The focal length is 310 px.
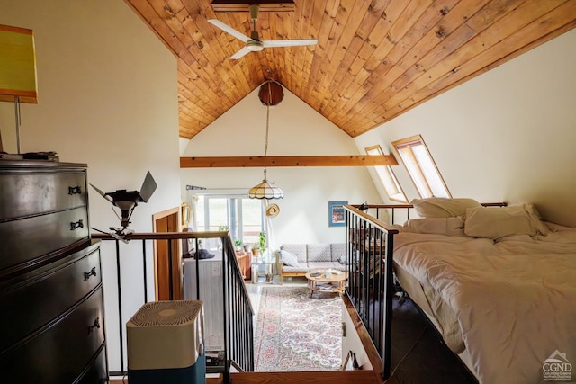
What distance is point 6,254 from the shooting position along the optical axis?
0.94m

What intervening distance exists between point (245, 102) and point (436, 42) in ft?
17.2

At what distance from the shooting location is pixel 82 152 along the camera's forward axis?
6.38 ft

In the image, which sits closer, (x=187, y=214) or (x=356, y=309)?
(x=356, y=309)

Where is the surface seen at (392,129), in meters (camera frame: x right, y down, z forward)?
(1.61, -0.97, 4.77)

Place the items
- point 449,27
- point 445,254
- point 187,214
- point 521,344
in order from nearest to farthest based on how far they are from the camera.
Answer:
point 521,344
point 445,254
point 449,27
point 187,214

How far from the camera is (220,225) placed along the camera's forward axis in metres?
7.77

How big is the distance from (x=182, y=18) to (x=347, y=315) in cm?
323

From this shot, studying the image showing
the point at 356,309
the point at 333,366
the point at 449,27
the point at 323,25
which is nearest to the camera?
the point at 449,27

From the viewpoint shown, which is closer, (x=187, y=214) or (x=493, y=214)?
(x=493, y=214)

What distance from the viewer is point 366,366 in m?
2.13

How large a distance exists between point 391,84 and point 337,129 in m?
3.79

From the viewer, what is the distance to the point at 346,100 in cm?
499

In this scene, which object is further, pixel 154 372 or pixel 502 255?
pixel 502 255

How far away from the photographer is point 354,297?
287 cm

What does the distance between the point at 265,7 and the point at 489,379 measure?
307cm

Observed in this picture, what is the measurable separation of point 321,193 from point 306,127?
166 centimetres

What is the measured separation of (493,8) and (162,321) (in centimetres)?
260

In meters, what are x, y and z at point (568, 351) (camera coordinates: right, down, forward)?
(1.10, 0.63, 1.22)

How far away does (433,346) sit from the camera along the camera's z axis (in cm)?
210

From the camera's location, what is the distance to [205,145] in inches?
287

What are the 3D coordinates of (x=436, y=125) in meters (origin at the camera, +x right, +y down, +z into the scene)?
(1.77, -0.80, 3.72)

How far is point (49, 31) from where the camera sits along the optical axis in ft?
5.49
